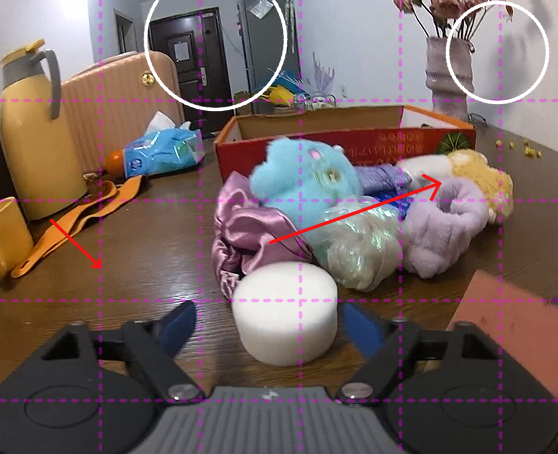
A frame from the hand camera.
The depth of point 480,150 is 18.1 inches.
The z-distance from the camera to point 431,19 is 32.7 inches.
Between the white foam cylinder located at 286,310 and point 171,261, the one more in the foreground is the white foam cylinder located at 286,310.
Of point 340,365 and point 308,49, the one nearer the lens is point 340,365.
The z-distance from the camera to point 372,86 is 58.3 inches.
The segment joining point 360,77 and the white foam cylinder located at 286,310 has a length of 71.5 inches.
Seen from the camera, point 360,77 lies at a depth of 63.4 inches.
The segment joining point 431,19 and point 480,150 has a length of 30.6 inches.
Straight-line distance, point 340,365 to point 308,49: 113.3 inches.
